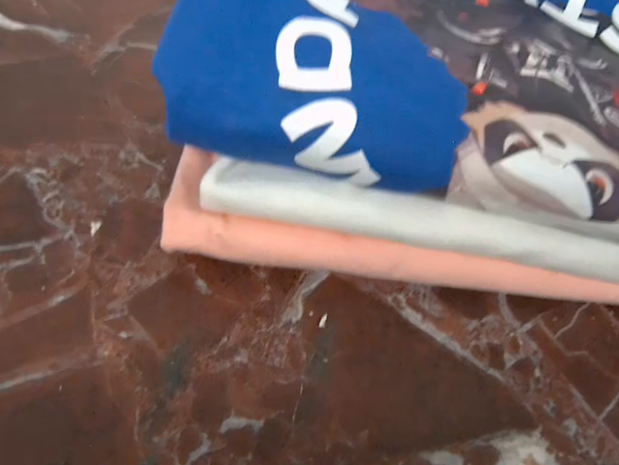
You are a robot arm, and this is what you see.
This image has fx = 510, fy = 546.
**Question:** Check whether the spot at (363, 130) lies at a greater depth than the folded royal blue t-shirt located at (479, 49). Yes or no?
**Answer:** no

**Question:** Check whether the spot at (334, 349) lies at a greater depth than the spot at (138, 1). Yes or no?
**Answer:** no

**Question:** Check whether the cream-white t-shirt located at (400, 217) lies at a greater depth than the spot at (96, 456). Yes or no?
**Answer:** yes

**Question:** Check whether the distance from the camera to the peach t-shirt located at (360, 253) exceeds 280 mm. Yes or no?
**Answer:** no

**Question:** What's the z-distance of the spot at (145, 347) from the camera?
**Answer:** 193 mm

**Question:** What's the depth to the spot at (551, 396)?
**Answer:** 206 mm

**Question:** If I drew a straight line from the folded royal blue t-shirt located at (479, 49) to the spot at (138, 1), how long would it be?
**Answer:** 220 mm

